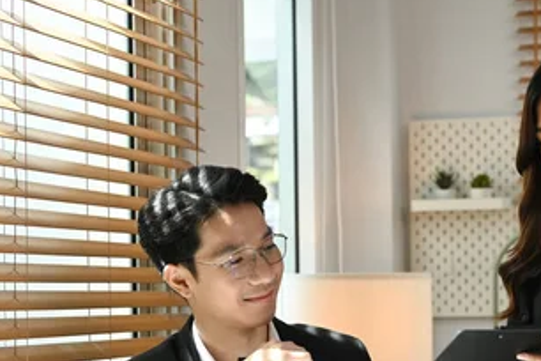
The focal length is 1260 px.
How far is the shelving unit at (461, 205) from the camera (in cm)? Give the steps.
Opposite edges: (409, 206), (512, 204)
True span ~ 34.9 cm
Span in pixels = sqrt((512 - 409)**2 + (206 - 204)**2) = 103 px
Depth = focal length * true span / span in pixels = 1260 * 34.9 / 103 = 426.9 cm
